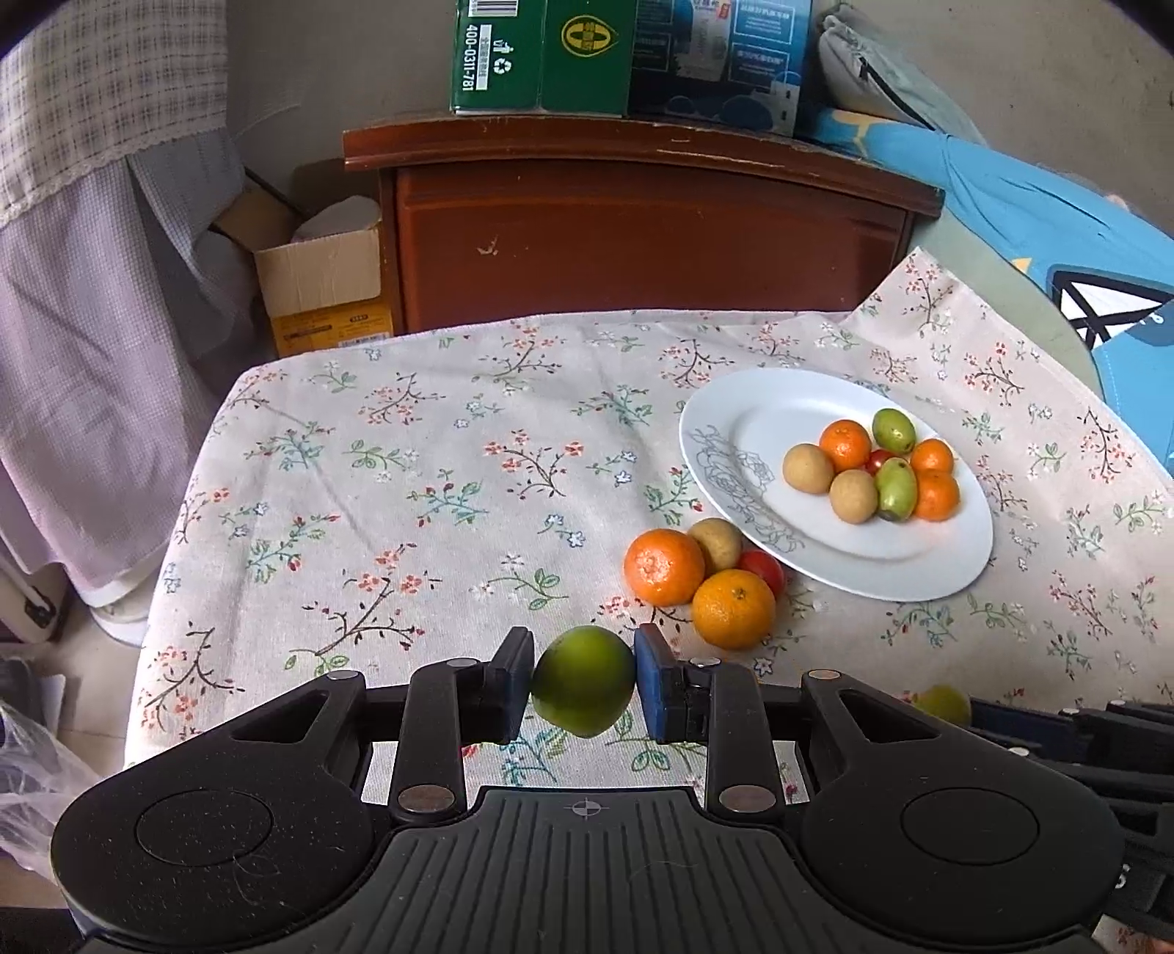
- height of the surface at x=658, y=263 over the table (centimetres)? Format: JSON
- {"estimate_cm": 5.5}
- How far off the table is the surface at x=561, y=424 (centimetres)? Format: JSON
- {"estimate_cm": 0.0}
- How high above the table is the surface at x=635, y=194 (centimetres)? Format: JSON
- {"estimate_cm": 11.2}
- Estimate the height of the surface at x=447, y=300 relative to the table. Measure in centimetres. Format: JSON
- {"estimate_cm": 3.2}
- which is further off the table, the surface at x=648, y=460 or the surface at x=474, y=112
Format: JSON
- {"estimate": "surface at x=474, y=112"}
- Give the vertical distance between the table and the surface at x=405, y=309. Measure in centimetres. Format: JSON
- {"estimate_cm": 2.4}
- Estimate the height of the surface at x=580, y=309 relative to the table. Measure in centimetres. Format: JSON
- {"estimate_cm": 1.6}
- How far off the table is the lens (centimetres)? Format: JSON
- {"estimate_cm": 19.4}
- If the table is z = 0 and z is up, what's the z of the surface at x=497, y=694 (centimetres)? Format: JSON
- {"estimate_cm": 9.2}
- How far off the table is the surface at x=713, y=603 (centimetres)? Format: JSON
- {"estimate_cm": 2.1}
